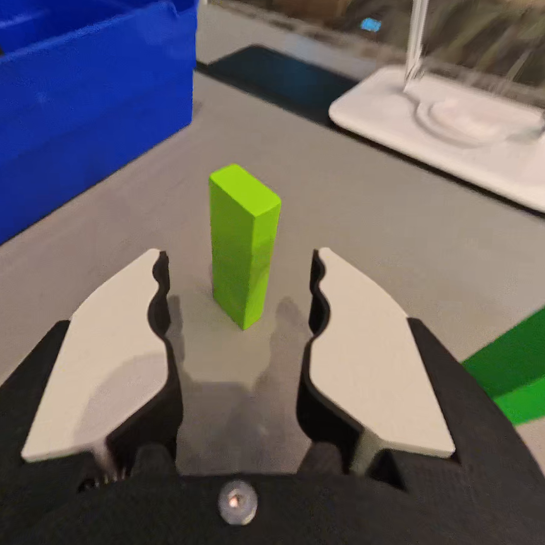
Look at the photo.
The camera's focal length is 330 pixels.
Camera-to-lime-green rectangular pillar at (243, 246) range? Answer in a sentence.
The image puts the lime-green rectangular pillar at (243, 246) at a depth of 13.9 cm.
How far away from the viewer does the point at (322, 30) sit? Answer in a sentence.
From the lens, the point at (322, 30) is about 258.4 cm away.
Need to know the nearer one: the point at (17, 434) or the dark flat mat at (275, 79). Answer in a sentence.
Of the point at (17, 434) and the dark flat mat at (275, 79), nearest the camera position is the point at (17, 434).
